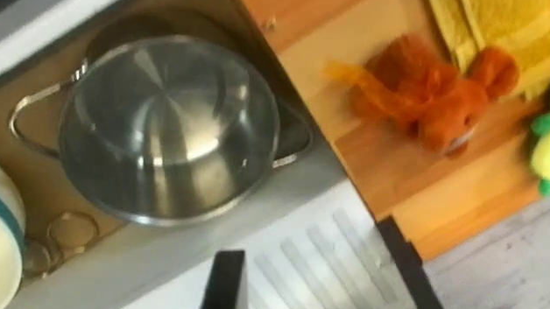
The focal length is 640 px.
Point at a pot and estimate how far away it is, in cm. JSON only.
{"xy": [169, 131], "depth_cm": 42.8}
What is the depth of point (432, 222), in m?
0.40
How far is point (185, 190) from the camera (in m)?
0.42
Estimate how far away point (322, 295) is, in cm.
41.5
